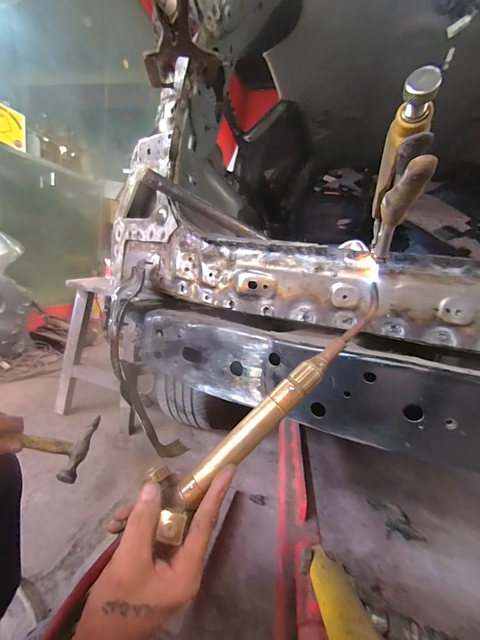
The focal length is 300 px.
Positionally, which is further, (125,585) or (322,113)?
(322,113)

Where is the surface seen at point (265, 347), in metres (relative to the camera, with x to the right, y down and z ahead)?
(0.035, 0.039, 0.413)

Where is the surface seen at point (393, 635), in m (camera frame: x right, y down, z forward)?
(0.203, 0.418, 0.392)

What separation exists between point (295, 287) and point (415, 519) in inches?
43.33

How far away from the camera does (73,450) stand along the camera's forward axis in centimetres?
47.5

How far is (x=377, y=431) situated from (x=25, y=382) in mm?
1659

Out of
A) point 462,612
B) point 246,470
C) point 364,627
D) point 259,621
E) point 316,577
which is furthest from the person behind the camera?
point 246,470

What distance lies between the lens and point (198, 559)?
0.236 metres

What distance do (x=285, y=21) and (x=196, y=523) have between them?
4.390ft

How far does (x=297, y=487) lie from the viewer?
2.740ft

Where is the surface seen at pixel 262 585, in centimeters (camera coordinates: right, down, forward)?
(5.7, 65.9, 73.5)

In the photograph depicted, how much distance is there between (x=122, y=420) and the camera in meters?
1.286

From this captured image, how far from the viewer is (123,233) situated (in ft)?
2.108

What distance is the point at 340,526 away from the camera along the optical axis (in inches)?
37.93

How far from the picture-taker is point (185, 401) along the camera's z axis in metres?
1.155

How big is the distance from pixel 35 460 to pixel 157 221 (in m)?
0.966

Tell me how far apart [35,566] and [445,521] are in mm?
1258

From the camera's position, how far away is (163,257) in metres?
0.545

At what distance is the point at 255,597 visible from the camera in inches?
28.16

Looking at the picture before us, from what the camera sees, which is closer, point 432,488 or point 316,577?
point 316,577

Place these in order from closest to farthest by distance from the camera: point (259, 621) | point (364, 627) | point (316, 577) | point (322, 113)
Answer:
1. point (364, 627)
2. point (316, 577)
3. point (259, 621)
4. point (322, 113)

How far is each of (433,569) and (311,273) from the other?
1.029 metres

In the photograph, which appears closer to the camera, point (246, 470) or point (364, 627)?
point (364, 627)
